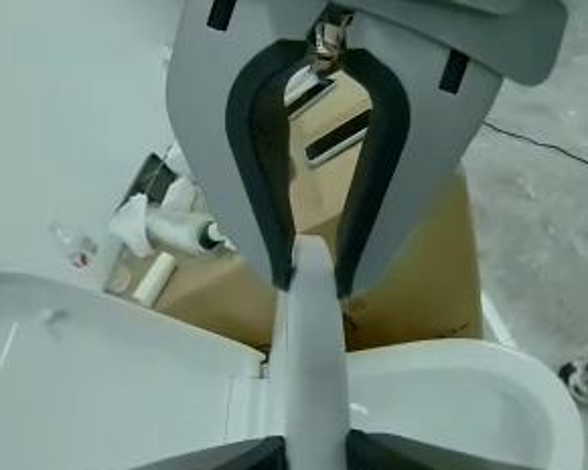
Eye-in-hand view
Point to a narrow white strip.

(309, 381)

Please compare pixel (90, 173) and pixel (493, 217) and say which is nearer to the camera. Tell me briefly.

Closer: pixel (90, 173)

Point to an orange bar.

I can't spot any orange bar.

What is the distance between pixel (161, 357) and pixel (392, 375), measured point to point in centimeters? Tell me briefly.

Around 37.0 centimeters.

